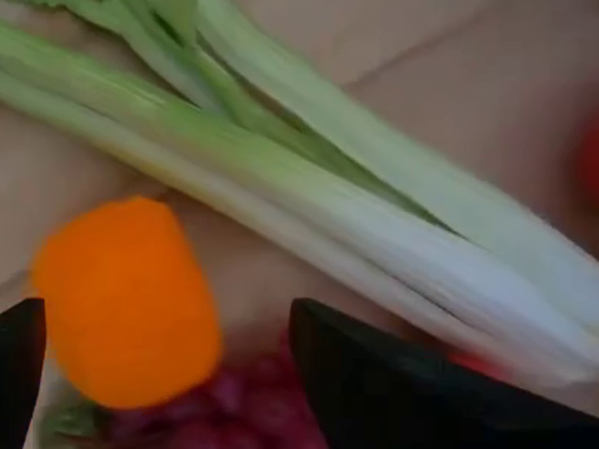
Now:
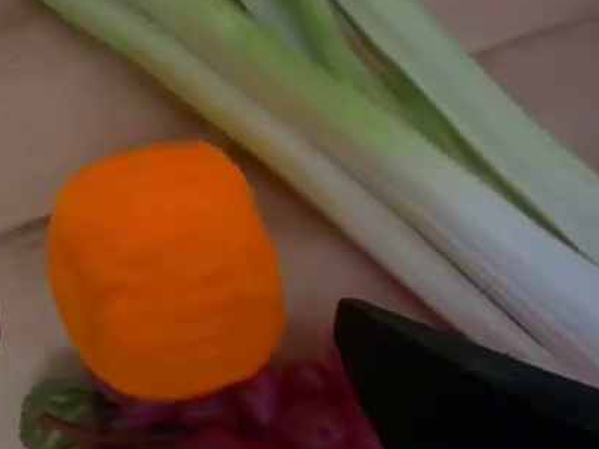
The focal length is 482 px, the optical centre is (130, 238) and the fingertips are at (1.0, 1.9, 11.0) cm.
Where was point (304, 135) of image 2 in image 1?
[226, 178]
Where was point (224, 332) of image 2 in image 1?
[175, 349]
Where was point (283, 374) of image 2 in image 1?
[246, 368]
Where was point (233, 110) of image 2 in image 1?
[166, 166]
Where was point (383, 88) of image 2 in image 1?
[284, 128]
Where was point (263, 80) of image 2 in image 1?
[183, 141]
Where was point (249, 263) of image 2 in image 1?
[187, 294]
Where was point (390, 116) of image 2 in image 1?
[291, 152]
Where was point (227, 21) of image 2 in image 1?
[145, 102]
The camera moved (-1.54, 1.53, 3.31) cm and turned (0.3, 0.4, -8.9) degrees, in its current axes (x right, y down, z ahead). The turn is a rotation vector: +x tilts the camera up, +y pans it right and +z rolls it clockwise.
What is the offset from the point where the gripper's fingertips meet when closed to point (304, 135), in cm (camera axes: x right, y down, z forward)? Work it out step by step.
Same point in image 1: (226, 178)
Lens distortion: small
Without the rotation = (226, 178) rotated by (-0.3, -0.4, 8.9) degrees = (230, 196)
Disparity in x = 230 - 304 = -74 px
Pixels from centre = 230 - 130 = 100 px
Depth = (focal length · move right - pixels from centre · move ahead) / disparity = (482 · (-1.54) - 100 · 3.31) / (-74) = (-742.28 - 331) / (-74) = -1073.28 / (-74) = 14.5 cm
Right of the camera = (x - centre x) · depth / focal length = (304 - 130) · 14.5 / 482 = 5.2 cm
Down from the camera = (y - centre y) · depth / focal length = (135 - 238) · 14.5 / 482 = -3.1 cm
From the fingertips = (right, down, depth) - fingertips = (5.2, -3.1, 14.5) - (1.0, 1.9, 11.0) = (4.2, -5.0, 3.5) cm
Between the fingers? no
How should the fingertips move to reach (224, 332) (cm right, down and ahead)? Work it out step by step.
Same point in image 1: (175, 349)
Lens distortion: small
Without the rotation = (175, 349) rotated by (-0.3, -0.4, 8.9) degrees = (154, 357)
Disparity in x = 154 - 224 = -70 px
Pixels from centre = 154 - 130 = 24 px
Depth = (focal length · move right - pixels from centre · move ahead) / disparity = (482 · (-1.54) - 24 · 3.31) / (-70) = (-742.28 - 79.44) / (-70) = -821.72 / (-70) = 11.7 cm
Right of the camera = (x - centre x) · depth / focal length = (224 - 130) · 11.7 / 482 = 2.3 cm
Down from the camera = (y - centre y) · depth / focal length = (332 - 238) · 11.7 / 482 = 2.3 cm
From the fingertips = (right, down, depth) - fingertips = (2.3, 2.3, 11.7) - (1.0, 1.9, 11.0) = (1.3, 0.4, 0.7) cm
Between the fingers? maybe
